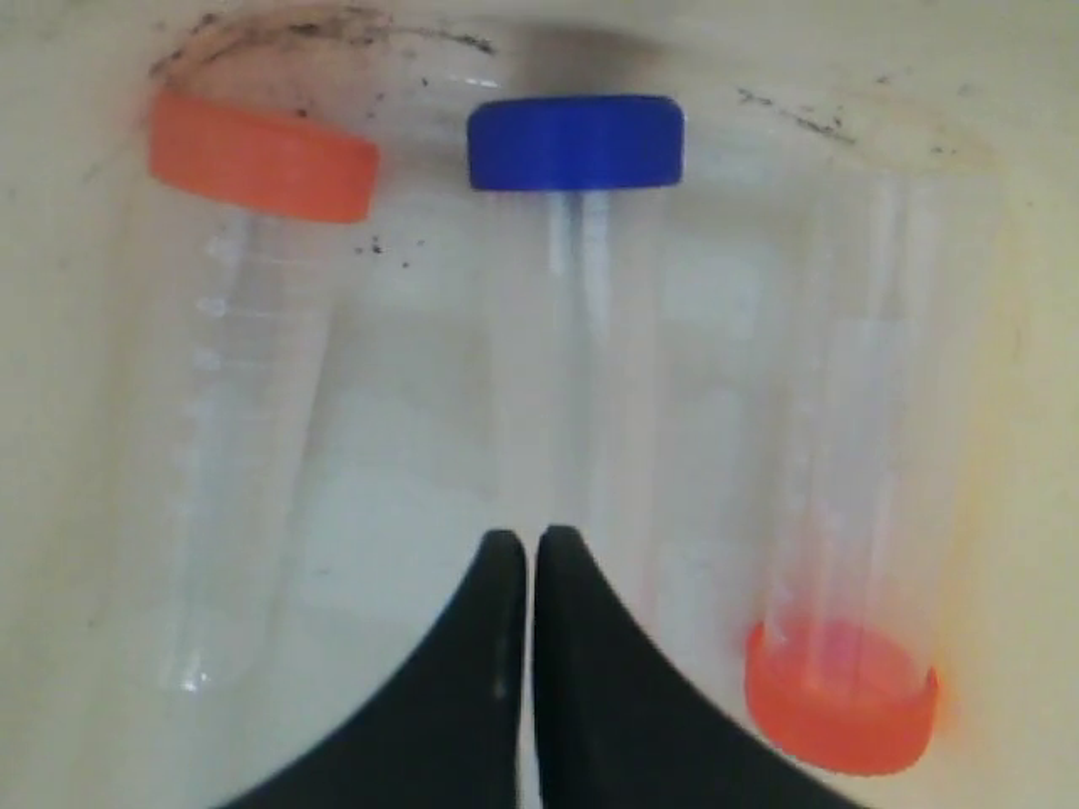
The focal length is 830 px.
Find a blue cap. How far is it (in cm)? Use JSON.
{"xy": [563, 142], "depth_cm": 12.7}
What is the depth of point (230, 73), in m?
0.137
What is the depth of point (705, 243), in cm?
15.6
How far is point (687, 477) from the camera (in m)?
0.168
